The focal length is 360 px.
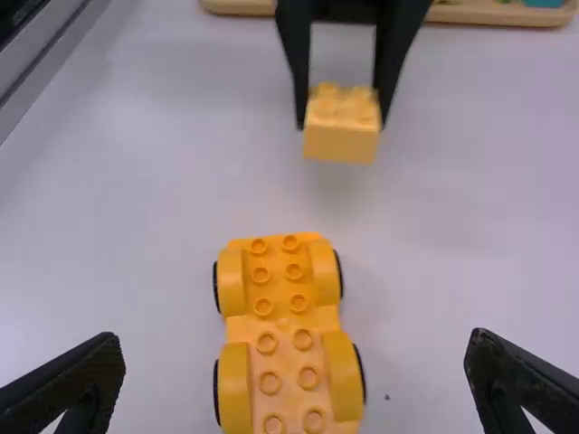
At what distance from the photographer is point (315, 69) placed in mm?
301

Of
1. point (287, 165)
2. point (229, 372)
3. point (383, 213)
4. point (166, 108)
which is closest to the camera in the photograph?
point (229, 372)

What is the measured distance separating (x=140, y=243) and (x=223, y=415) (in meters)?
0.11

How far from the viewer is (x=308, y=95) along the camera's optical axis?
0.518 ft

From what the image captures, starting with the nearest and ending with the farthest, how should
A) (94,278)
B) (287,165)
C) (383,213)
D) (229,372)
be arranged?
(229,372), (94,278), (383,213), (287,165)

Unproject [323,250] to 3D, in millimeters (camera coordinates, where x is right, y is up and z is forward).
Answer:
(15, -14, 168)

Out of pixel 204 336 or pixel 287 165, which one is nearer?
pixel 204 336

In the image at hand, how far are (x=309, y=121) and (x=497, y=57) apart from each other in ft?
0.87

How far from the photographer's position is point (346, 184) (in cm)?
22.9

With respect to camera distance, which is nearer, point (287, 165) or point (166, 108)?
point (287, 165)

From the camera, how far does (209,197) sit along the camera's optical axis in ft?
0.73

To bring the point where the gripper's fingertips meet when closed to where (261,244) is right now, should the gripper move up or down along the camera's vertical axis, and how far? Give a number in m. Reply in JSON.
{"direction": "up", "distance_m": 0.023}

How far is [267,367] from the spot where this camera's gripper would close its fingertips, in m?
0.06

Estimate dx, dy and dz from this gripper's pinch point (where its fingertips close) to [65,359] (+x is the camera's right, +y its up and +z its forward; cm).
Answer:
(-4.9, 0.5, -1.9)

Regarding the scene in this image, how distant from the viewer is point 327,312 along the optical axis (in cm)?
16.0

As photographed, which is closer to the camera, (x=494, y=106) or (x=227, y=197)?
(x=227, y=197)

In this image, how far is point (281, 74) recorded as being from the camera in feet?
0.97

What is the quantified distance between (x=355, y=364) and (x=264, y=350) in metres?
0.04

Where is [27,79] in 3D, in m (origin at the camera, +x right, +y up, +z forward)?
(-0.205, 0.111, 0.274)

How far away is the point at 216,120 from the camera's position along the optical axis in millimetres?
265

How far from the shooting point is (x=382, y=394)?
0.525 feet

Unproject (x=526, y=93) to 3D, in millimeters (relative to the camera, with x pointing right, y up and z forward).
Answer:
(191, 103, 283)

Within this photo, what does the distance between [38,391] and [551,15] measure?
45.5 centimetres

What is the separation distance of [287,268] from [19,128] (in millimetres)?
237

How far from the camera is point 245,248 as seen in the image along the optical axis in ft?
0.59

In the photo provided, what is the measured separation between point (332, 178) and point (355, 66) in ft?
0.43

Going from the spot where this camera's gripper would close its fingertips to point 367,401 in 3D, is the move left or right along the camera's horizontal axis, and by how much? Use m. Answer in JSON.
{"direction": "right", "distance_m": 0.034}
